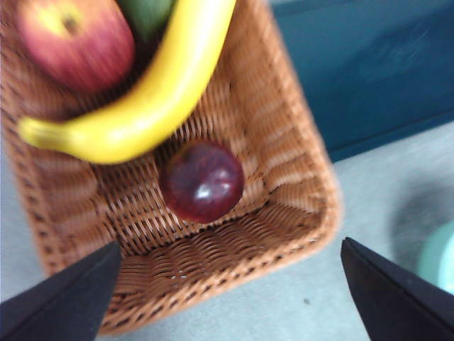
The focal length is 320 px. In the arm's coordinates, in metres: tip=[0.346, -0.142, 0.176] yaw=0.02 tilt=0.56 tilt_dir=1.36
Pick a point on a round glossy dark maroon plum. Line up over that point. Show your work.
Round glossy dark maroon plum: at (202, 179)
Going straight down, the gripper lands at: (210, 239)
Offset right in the picture: about -0.009 m
Offset up in the picture: about 0.039 m
Picture right, in the arm's axes = (cos(yaw), sin(yaw)) = (cos(0.02), sin(0.02)) = (1.000, 0.020)
Picture up, in the arm's axes = (-sin(yaw), cos(yaw)) = (-0.020, 1.000)
Move = offset right * picture right + offset up * picture up = -0.009 * (1.000, 0.020) + 0.039 * (-0.020, 1.000) = (-0.010, 0.039) m
New position = tip + move = (0.346, -0.142) + (-0.010, 0.039) = (0.336, -0.103) m
Length of the move = sqrt((-0.010)^2 + 0.039^2) = 0.040 m
Lined up to begin with (within 0.02 m)? 0.040 >= 0.02, so no
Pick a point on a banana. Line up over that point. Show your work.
Banana: at (115, 133)
Going straight down, the gripper lands at: (210, 239)
Offset right in the picture: about -0.067 m
Offset up in the picture: about 0.071 m
Picture right, in the arm's axes = (cos(yaw), sin(yaw)) = (cos(0.02), sin(0.02)) = (1.000, 0.020)
Picture up, in the arm's axes = (-sin(yaw), cos(yaw)) = (-0.020, 1.000)
Move = offset right * picture right + offset up * picture up = -0.067 * (1.000, 0.020) + 0.071 * (-0.020, 1.000) = (-0.068, 0.070) m
New position = tip + move = (0.346, -0.142) + (-0.068, 0.070) = (0.278, -0.072) m
Length of the move = sqrt((-0.068)^2 + 0.070^2) = 0.098 m
Lined up to begin with (within 0.02 m)? 0.098 >= 0.02, so no
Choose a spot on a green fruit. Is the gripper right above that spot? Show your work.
Green fruit: at (147, 15)
Going straight down, the gripper lands at: (210, 239)
Offset right in the picture: about -0.050 m
Offset up in the picture: about 0.158 m
Picture right, in the arm's axes = (cos(yaw), sin(yaw)) = (cos(0.02), sin(0.02)) = (1.000, 0.020)
Picture up, in the arm's axes = (-sin(yaw), cos(yaw)) = (-0.020, 1.000)
Move = offset right * picture right + offset up * picture up = -0.050 * (1.000, 0.020) + 0.158 * (-0.020, 1.000) = (-0.053, 0.157) m
New position = tip + move = (0.346, -0.142) + (-0.053, 0.157) = (0.293, 0.015) m
Length of the move = sqrt((-0.053)^2 + 0.157^2) = 0.166 m
Lined up (within 0.02 m)? 0.166 >= 0.02, so no
